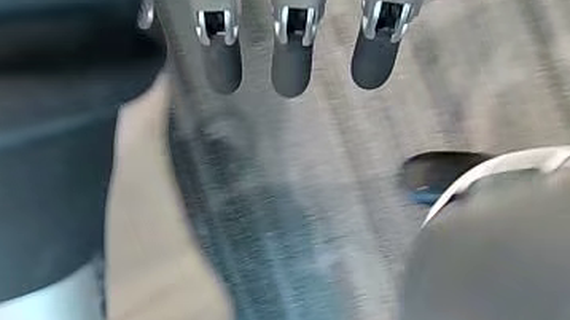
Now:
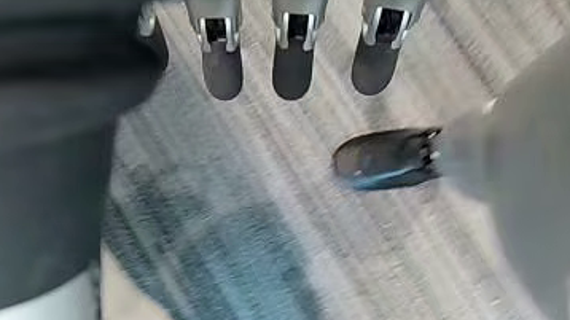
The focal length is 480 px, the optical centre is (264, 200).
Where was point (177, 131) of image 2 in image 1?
[257, 109]
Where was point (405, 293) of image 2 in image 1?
hidden
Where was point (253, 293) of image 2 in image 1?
[298, 275]
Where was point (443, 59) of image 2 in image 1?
[537, 87]
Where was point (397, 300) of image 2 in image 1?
hidden
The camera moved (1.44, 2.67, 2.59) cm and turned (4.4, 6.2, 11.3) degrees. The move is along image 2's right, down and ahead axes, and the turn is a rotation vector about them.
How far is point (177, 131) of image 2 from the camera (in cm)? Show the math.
Match in image 1: (257, 109)
Lens distortion: small
Corrected for the turn = (257, 109) rotated by (-4.4, -6.2, -11.3) degrees = (191, 154)
Shift in y = 154 − 131 = 23 px
Pixels from centre = 154 − 200 = -46 px
Depth = (focal length × move down − pixels from centre × move ahead) / shift = (480 × 2.67 − (-46) × 2.59) / 23 = (1281.6 − (-119.14)) / 23 = 1400.74 / 23 = 60.9 cm
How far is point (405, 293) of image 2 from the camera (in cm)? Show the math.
Match in image 1: hidden, so can't triangulate
Estimated depth ≈ 57.6 cm
